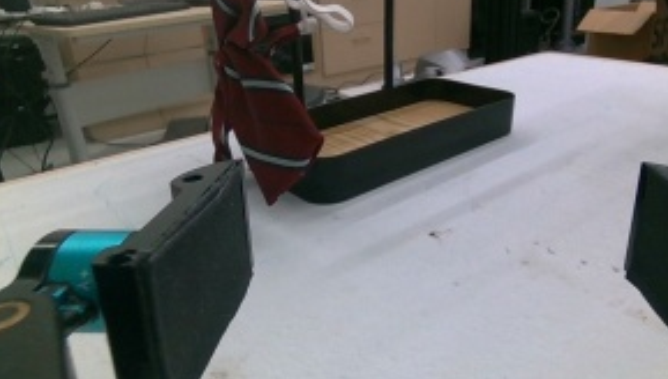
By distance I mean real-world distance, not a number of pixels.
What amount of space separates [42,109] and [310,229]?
8.367 feet

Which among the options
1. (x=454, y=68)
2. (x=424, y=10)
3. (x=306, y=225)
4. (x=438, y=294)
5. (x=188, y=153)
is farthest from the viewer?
(x=424, y=10)

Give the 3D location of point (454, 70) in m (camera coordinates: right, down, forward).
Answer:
(0.605, -0.598, 2.448)

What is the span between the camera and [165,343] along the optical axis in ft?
0.245

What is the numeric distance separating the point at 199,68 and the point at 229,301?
80.72 inches

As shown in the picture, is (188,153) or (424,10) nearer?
(188,153)

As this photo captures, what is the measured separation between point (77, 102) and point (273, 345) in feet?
5.773

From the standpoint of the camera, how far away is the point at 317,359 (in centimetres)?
19.2

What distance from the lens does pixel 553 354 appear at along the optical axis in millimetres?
180

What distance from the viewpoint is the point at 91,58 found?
2.340m

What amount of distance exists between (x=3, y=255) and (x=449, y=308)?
0.765 feet

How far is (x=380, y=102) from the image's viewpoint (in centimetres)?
42.8

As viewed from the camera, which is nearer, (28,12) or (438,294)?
(438,294)

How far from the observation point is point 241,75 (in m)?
0.268

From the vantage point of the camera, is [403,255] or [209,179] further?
[403,255]

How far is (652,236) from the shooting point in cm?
8.5

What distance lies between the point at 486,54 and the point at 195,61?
3.660ft

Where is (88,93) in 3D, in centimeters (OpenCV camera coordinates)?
(-80.3, -32.0, 174.3)

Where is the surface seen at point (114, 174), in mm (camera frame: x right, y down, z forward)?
(-154, -11, 375)

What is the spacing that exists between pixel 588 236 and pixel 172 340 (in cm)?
23.1

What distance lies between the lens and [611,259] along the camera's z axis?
228 mm

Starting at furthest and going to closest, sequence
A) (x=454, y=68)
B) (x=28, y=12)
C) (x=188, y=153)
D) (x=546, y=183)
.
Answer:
(x=454, y=68) > (x=28, y=12) > (x=188, y=153) > (x=546, y=183)

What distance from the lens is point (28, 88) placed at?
2378 millimetres
